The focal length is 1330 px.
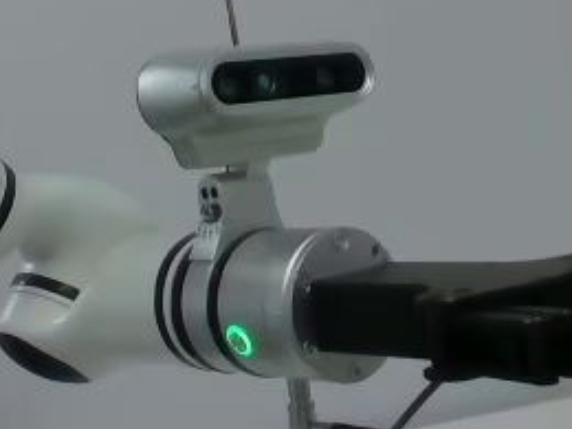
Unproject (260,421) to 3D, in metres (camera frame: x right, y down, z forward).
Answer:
(-0.017, 0.138, 0.903)

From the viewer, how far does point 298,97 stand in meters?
0.53

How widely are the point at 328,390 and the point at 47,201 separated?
345 millimetres

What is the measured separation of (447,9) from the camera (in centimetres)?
89.3

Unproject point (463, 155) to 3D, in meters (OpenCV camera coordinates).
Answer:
(0.120, -0.040, 0.906)

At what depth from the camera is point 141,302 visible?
0.58 metres

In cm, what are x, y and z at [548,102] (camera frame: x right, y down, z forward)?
(18.0, -7.7, 91.2)

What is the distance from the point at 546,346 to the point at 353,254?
4.67 inches

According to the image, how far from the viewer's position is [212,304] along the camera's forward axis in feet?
1.79

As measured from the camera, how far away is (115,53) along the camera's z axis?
0.86 m

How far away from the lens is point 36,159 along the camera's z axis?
0.86 metres

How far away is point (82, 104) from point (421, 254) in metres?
0.25

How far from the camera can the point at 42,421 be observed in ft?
2.89

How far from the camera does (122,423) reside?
0.89 m

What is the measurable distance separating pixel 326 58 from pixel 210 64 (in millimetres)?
52

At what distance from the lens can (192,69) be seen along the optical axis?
20.66 inches

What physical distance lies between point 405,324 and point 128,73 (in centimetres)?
44.0
